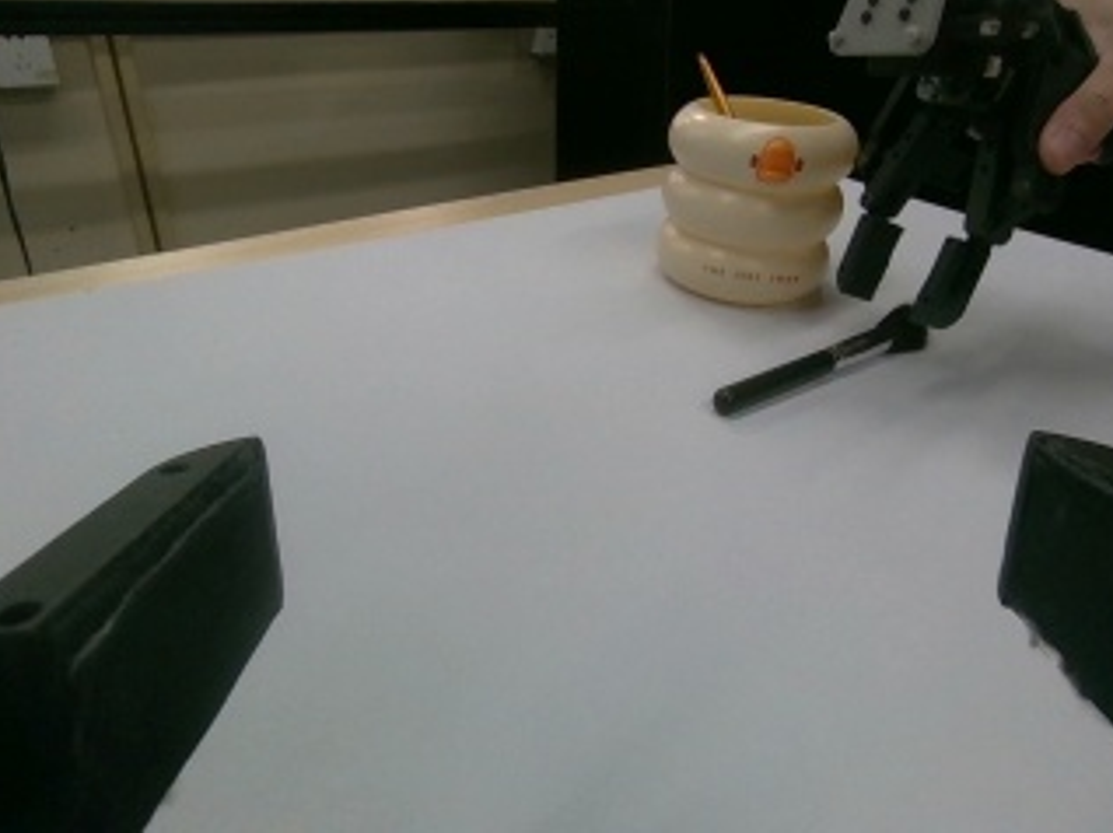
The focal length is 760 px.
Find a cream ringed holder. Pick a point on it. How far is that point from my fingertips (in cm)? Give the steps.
Where the fingertips would meet: at (629, 464), depth ~ 11.4 cm
Cream ringed holder: at (754, 204), depth ~ 39.8 cm
Ahead = object depth - fingertip depth = 39.8 - 11.4 = 28.4 cm
Right of the fingertips ~ 9.0 cm
Down from the fingertips ~ -11.8 cm
Straight-line distance = sqrt(ahead**2 + right**2 + down**2) = sqrt(28.4**2 + 9.0**2 + (-11.8)**2) = 32.0 cm
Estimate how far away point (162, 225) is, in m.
1.422
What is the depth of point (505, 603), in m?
0.232
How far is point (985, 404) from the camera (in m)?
0.355
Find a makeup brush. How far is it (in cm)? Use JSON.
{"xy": [813, 369], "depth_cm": 35.5}
